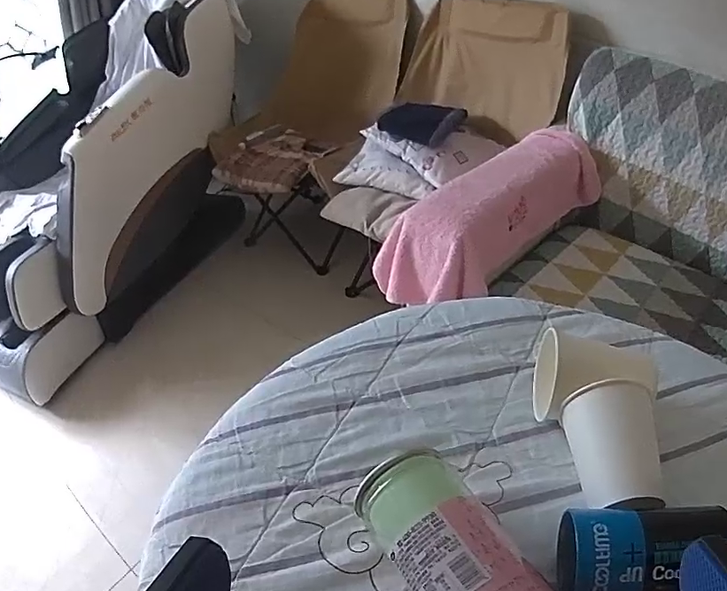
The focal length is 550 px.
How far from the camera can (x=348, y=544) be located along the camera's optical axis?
339mm

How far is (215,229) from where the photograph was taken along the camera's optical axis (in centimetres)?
202.9

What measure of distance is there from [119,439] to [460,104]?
1.372m

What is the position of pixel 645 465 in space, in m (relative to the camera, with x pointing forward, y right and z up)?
(0.305, 0.181, -0.107)

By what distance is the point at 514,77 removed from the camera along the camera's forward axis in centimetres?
143.6

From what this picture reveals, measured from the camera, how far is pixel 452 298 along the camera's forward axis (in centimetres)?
99.1

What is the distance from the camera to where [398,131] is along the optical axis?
1.425 m

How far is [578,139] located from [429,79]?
1.937ft

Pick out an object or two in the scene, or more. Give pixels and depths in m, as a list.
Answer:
- massage chair [110,200]: 1.472 m
- white paper cup [614,439]: 0.319 m

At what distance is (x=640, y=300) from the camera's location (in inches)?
41.11

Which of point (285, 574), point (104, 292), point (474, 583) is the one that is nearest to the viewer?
point (474, 583)

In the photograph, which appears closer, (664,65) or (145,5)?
(664,65)

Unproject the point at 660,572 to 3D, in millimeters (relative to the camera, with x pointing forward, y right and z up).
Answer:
(242, 163, -152)

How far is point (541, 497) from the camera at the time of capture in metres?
0.349

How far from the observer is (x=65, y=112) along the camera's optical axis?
1.794 meters

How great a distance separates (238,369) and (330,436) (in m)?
1.167

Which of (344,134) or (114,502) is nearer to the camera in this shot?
(114,502)

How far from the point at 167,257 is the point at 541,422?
166.1 cm
